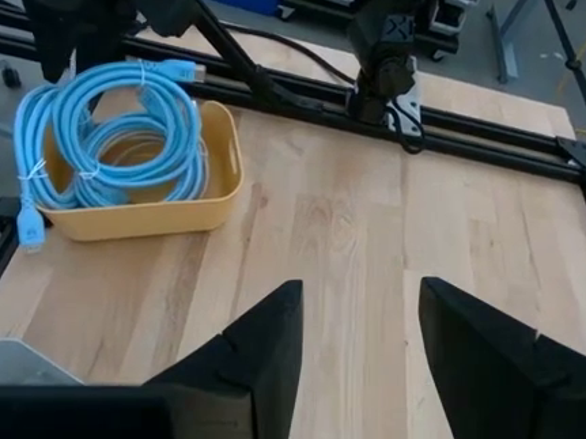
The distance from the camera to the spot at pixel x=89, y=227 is 44 cm.
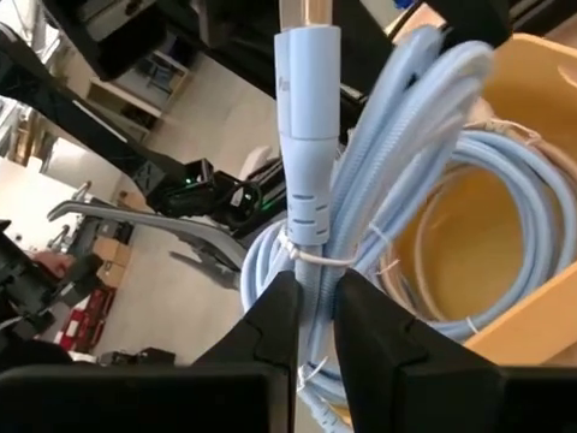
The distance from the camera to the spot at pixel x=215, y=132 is 399 cm.
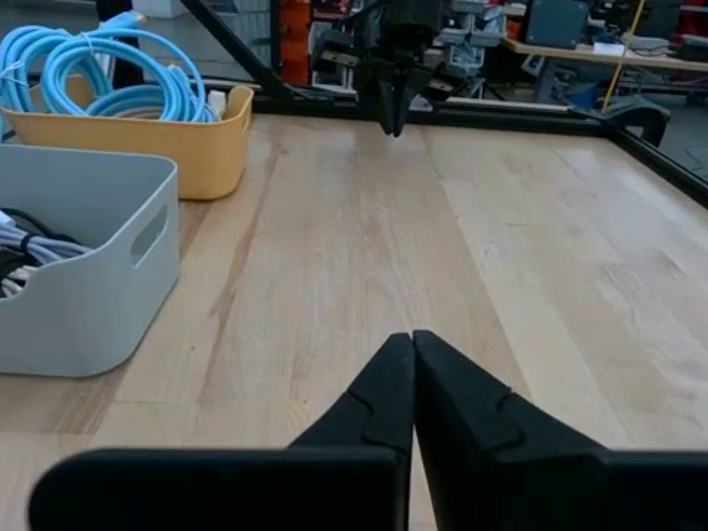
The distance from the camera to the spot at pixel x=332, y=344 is 28 cm.
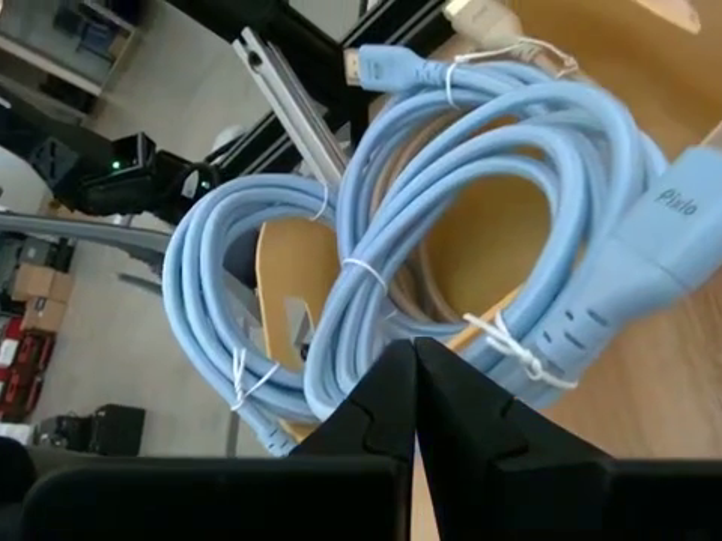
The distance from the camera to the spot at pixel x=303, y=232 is 27 cm.
